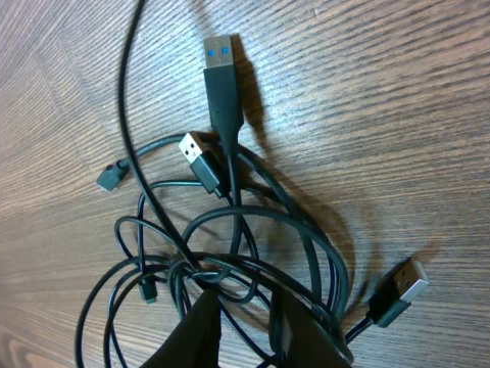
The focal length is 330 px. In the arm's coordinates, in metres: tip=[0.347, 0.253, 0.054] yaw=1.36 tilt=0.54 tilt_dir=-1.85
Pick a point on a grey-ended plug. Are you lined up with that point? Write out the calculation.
Grey-ended plug: at (405, 284)
Where the gripper would land: (325, 214)
Error right in the image ≈ 0.037 m
Error up in the image ≈ -0.019 m
Image right, in the arm's axes = (cos(yaw), sin(yaw)) = (cos(1.36), sin(1.36)) = (0.209, 0.978)
Image up, in the arm's axes = (-sin(yaw), cos(yaw)) = (-0.978, 0.209)
Move = error right × image right + error up × image up = 0.037 × (0.209, 0.978) + (-0.019) × (-0.978, 0.209) = (0.026, 0.032) m
New position = tip + move = (0.347, 0.253) + (0.026, 0.032) = (0.373, 0.285) m
Distance to move = √(0.026² + 0.032²) = 0.041 m
Lined up (within 0.02 m)? 0.041 ≥ 0.02, so no
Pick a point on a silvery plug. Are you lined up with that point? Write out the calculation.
Silvery plug: at (193, 148)
Where the gripper would land: (325, 214)
Error right in the image ≈ -0.061 m
Error up in the image ≈ 0.025 m
Image right, in the arm's axes = (cos(yaw), sin(yaw)) = (cos(1.36), sin(1.36)) = (0.209, 0.978)
Image up, in the arm's axes = (-sin(yaw), cos(yaw)) = (-0.978, 0.209)
Move = error right × image right + error up × image up = -0.061 × (0.209, 0.978) + 0.025 × (-0.978, 0.209) = (-0.037, -0.054) m
New position = tip + move = (0.347, 0.253) + (-0.037, -0.054) = (0.310, 0.199) m
Distance to move = √((-0.037)² + (-0.054)²) = 0.065 m
Lined up (within 0.02 m)? 0.065 ≥ 0.02, so no
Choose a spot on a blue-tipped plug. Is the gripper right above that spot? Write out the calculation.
Blue-tipped plug: at (219, 51)
Where the gripper would land: (325, 214)
Error right in the image ≈ -0.049 m
Error up in the image ≈ 0.067 m
Image right, in the arm's axes = (cos(yaw), sin(yaw)) = (cos(1.36), sin(1.36)) = (0.209, 0.978)
Image up, in the arm's axes = (-sin(yaw), cos(yaw)) = (-0.978, 0.209)
Move = error right × image right + error up × image up = -0.049 × (0.209, 0.978) + 0.067 × (-0.978, 0.209) = (-0.076, -0.034) m
New position = tip + move = (0.347, 0.253) + (-0.076, -0.034) = (0.271, 0.219) m
Distance to move = √((-0.076)² + (-0.034)²) = 0.083 m
Lined up (within 0.02 m)? 0.083 ≥ 0.02, so no
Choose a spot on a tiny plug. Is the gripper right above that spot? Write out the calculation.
Tiny plug: at (109, 179)
Where the gripper would land: (325, 214)
Error right in the image ≈ -0.141 m
Error up in the image ≈ -0.011 m (measured parallel to the ground, though from here the point appears above the landing spot)
Image right, in the arm's axes = (cos(yaw), sin(yaw)) = (cos(1.36), sin(1.36)) = (0.209, 0.978)
Image up, in the arm's axes = (-sin(yaw), cos(yaw)) = (-0.978, 0.209)
Move = error right × image right + error up × image up = -0.141 × (0.209, 0.978) + (-0.011) × (-0.978, 0.209) = (-0.019, -0.140) m
New position = tip + move = (0.347, 0.253) + (-0.019, -0.140) = (0.328, 0.113) m
Distance to move = √((-0.019)² + (-0.140)²) = 0.141 m
Lined up (within 0.02 m)? 0.141 ≥ 0.02, so no
